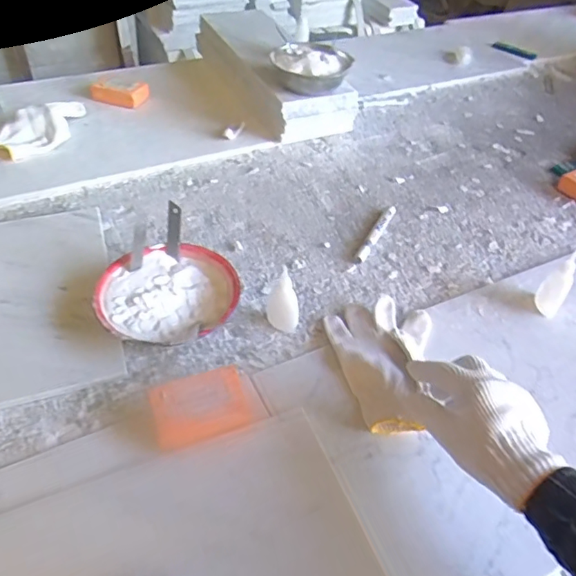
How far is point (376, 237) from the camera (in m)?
0.768
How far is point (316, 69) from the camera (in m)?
0.887
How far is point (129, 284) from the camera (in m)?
0.605
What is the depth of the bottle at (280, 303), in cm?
61.7
